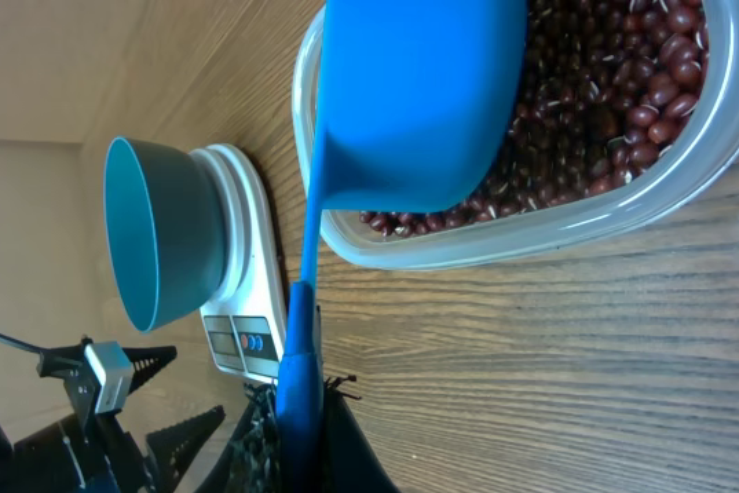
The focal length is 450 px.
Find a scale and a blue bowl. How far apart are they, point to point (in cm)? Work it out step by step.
Scale: pixel (242, 311), depth ≈ 40.3 cm
Blue bowl: pixel (164, 215), depth ≈ 31.8 cm
Gap across the image ≈ 9.2 cm
Depth gap = 40.3 − 31.8 = 8.5 cm
Distance = √(gap across the image² + depth gap²) = √(9.2² + 8.5²) = 12.5 cm
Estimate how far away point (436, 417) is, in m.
0.260
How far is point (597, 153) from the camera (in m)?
0.144
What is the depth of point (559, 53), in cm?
15.9
